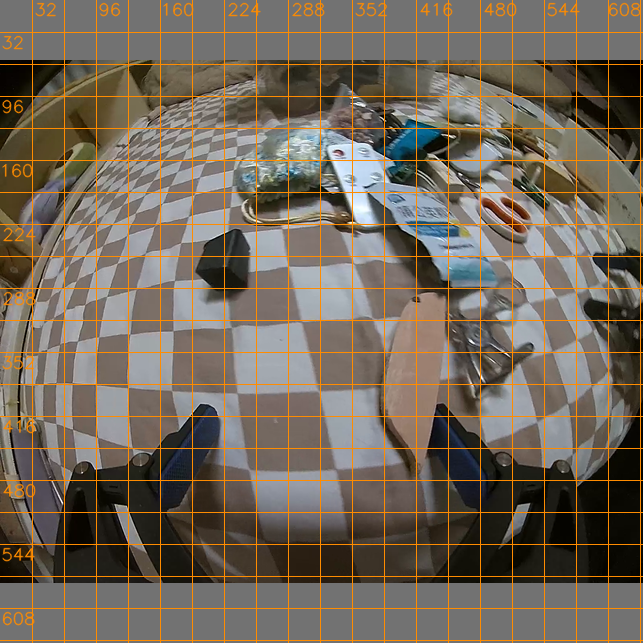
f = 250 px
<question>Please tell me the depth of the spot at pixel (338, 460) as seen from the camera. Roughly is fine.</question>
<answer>Around 0.10 m.</answer>
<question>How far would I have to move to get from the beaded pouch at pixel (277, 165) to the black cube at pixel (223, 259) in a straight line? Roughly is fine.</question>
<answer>Around 0.09 m.</answer>
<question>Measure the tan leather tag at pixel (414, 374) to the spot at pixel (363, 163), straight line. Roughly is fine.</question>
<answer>Close to 0.16 m.</answer>
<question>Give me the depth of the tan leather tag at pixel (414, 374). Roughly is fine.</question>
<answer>0.11 m.</answer>
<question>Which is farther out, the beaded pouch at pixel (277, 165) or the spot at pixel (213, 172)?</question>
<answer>The more distant is the spot at pixel (213, 172).</answer>
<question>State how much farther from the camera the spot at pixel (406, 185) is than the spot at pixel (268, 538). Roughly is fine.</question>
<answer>I'd say 0.07 m.</answer>
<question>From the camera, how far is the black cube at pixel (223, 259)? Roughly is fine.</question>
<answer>Around 0.12 m.</answer>
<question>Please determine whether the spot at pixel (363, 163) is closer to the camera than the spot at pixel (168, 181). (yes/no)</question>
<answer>yes</answer>
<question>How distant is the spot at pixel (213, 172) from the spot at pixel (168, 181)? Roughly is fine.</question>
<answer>approx 0.07 m</answer>
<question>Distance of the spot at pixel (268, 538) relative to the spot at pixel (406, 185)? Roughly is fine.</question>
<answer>About 0.24 m apart.</answer>
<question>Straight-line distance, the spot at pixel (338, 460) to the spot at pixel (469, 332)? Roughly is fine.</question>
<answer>About 0.09 m, straight-line.</answer>
